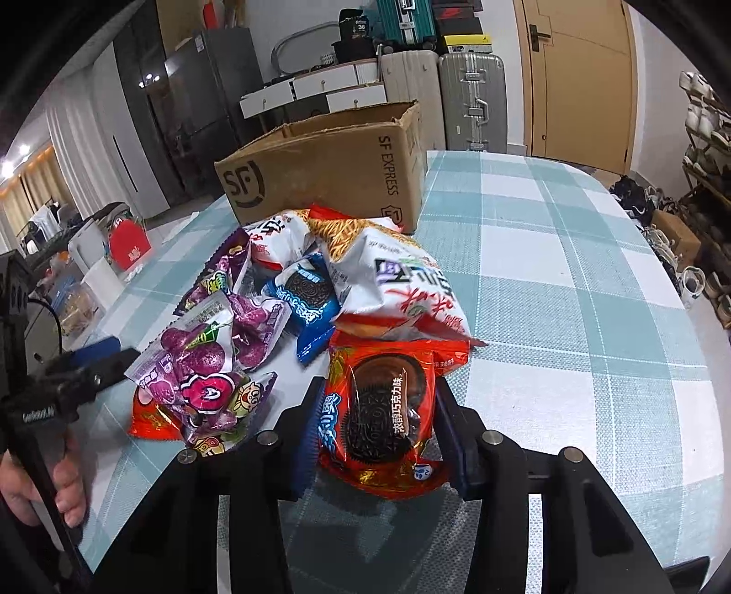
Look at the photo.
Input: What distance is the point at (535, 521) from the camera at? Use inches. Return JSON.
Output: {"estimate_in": 3.6}
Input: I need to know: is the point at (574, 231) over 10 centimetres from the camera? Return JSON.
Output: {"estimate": true}
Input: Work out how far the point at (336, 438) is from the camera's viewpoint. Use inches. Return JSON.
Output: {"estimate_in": 3.8}
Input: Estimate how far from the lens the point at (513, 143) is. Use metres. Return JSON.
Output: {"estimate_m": 1.627}
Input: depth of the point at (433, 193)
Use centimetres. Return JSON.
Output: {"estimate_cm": 32.2}
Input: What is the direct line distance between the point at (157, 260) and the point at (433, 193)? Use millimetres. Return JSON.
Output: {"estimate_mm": 466}
